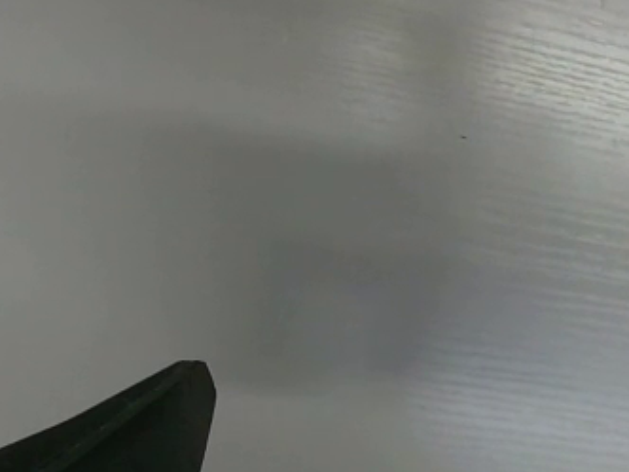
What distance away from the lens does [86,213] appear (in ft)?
0.90

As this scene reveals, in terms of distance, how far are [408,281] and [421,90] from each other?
0.214ft

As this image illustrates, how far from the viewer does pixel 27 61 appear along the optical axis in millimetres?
264

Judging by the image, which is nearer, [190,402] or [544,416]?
[190,402]

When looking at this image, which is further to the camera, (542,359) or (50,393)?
(50,393)

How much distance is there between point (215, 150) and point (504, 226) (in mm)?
101

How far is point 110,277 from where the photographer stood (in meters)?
0.28

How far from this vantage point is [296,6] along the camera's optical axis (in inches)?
9.65

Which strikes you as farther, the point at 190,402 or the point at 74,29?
the point at 74,29

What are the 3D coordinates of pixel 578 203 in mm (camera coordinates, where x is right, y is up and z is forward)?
(89, 11, 243)

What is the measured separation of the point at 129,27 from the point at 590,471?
0.735 feet

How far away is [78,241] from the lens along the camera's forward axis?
0.28 metres

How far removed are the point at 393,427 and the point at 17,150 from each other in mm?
162

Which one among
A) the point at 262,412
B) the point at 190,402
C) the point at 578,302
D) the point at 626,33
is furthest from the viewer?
the point at 262,412

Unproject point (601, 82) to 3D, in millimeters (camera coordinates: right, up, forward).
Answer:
(93, 50, 233)

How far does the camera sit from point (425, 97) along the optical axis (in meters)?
0.24

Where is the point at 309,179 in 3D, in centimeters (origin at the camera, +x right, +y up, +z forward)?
(-0.1, 1.9, 25.7)

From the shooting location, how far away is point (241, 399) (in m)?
0.28

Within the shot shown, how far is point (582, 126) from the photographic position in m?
0.24

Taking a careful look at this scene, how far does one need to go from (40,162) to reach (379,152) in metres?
0.12

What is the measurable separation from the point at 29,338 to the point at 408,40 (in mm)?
172

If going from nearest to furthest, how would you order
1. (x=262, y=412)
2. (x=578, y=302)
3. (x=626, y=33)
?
(x=626, y=33), (x=578, y=302), (x=262, y=412)

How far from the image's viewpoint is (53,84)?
26.4 centimetres
